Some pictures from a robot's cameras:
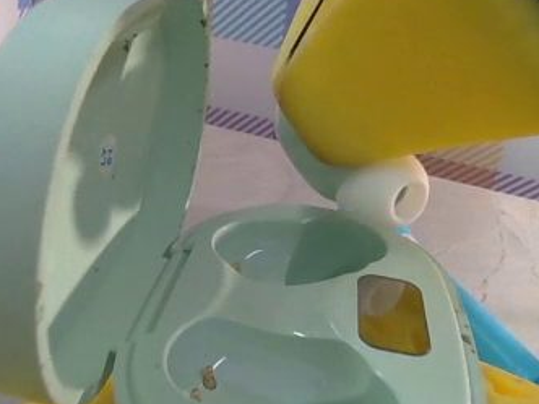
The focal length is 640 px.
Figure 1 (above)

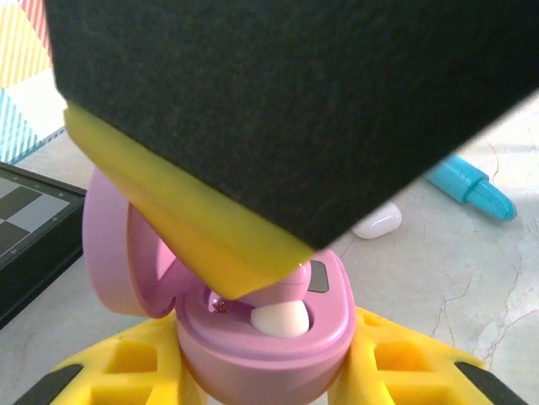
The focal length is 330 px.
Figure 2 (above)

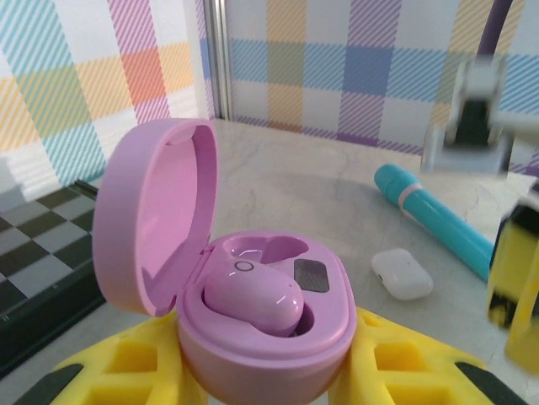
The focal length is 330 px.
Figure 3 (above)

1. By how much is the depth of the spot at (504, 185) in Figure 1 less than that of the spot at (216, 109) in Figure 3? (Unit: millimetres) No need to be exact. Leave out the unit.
122
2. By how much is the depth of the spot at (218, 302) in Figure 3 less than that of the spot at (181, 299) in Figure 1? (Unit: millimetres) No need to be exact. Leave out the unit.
23
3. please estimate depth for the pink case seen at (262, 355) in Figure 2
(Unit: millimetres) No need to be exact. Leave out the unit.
56
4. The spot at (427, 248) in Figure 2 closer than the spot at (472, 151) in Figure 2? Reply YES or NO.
YES
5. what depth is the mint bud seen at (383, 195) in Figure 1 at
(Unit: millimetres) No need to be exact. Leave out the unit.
91
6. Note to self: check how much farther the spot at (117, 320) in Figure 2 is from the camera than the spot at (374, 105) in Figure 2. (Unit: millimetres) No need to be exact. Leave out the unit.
232
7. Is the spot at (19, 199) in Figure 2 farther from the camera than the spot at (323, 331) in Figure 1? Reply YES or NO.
YES
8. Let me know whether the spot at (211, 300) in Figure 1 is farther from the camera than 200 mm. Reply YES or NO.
NO
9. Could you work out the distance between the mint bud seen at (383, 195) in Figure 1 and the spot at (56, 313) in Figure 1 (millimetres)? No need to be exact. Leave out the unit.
46
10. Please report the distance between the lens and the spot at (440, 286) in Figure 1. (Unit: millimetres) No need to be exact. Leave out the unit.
93
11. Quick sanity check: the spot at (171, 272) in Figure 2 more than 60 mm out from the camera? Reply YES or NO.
YES
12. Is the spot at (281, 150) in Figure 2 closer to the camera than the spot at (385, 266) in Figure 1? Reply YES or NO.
YES
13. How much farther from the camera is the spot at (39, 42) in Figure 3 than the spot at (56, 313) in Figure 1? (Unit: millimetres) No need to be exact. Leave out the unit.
368
